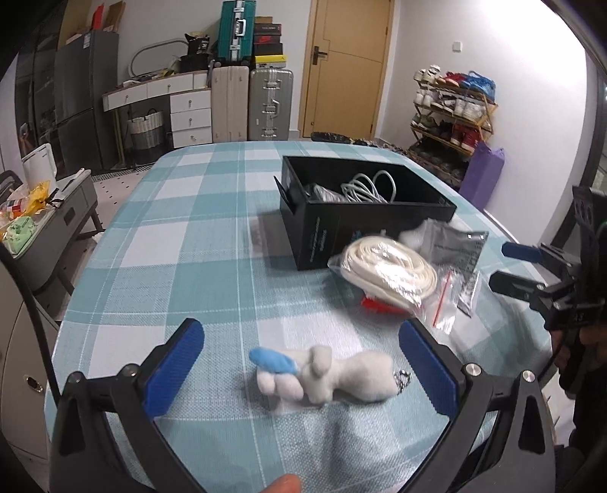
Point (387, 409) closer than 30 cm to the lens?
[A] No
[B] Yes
[B] Yes
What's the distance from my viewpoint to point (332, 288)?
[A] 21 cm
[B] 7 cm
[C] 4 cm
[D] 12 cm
[A] 21 cm
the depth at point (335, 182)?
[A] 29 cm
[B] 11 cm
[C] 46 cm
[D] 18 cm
[A] 29 cm
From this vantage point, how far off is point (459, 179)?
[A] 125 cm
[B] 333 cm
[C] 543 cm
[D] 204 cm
[A] 125 cm
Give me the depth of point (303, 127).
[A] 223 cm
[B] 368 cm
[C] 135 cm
[A] 223 cm
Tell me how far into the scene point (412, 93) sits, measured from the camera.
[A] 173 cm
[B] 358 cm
[A] 173 cm
